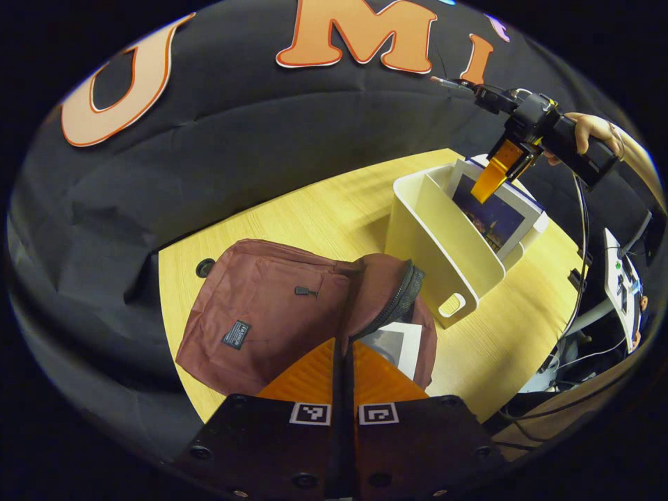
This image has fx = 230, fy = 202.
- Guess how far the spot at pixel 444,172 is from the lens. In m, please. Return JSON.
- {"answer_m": 0.371}
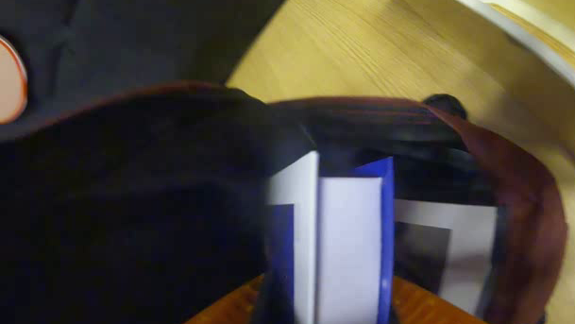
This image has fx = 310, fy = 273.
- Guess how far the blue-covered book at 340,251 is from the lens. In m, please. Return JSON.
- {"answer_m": 0.101}
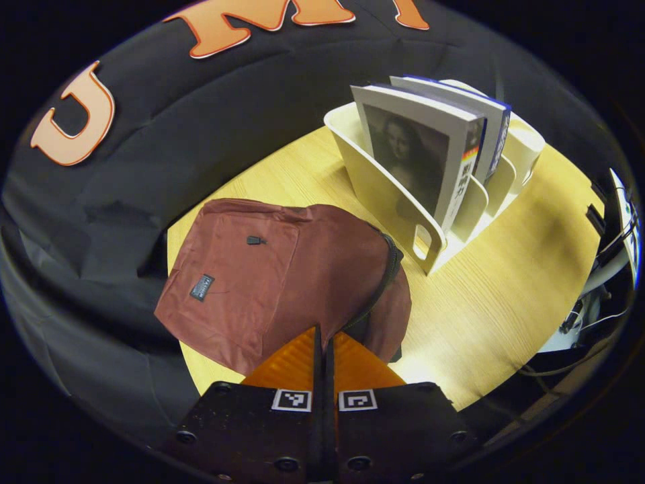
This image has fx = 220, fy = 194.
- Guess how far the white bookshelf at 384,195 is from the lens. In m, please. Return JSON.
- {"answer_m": 0.283}
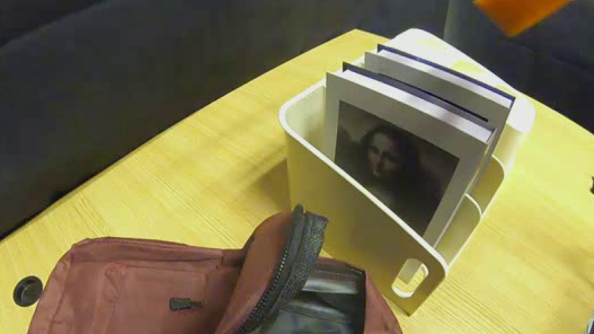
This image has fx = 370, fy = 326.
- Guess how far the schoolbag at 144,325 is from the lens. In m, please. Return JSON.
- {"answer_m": 0.305}
